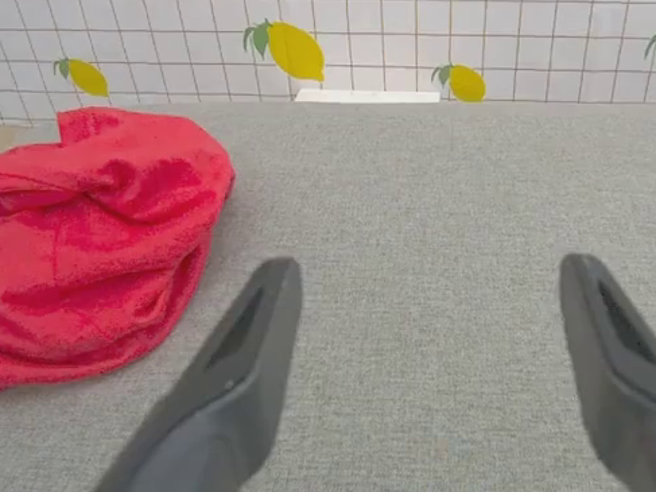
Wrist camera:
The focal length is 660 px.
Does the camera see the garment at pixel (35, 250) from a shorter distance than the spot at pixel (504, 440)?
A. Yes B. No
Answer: B
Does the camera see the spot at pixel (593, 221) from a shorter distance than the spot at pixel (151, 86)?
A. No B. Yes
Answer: B
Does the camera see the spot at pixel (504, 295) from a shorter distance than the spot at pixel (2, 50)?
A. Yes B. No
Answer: A
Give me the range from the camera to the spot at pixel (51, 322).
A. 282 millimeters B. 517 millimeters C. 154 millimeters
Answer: A
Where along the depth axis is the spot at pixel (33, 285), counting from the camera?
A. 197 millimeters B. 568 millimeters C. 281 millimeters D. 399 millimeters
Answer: C
